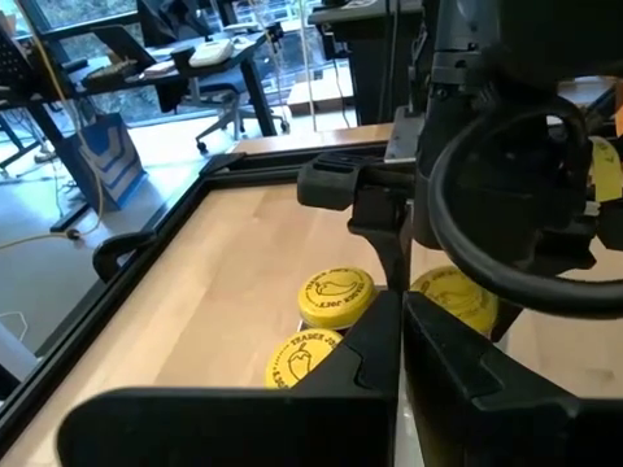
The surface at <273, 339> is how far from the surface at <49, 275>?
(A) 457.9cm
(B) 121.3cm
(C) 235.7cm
(C) 235.7cm
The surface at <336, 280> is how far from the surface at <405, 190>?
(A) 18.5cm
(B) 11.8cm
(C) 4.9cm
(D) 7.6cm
(D) 7.6cm
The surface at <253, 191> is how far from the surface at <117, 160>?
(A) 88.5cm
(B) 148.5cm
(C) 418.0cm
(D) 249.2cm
(D) 249.2cm
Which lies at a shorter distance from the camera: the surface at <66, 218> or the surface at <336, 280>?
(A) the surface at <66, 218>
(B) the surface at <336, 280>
(B) the surface at <336, 280>
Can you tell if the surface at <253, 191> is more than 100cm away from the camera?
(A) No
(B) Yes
(A) No
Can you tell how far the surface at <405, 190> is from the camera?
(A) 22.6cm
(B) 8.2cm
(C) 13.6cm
(A) 22.6cm
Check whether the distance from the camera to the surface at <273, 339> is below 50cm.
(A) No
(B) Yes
(B) Yes
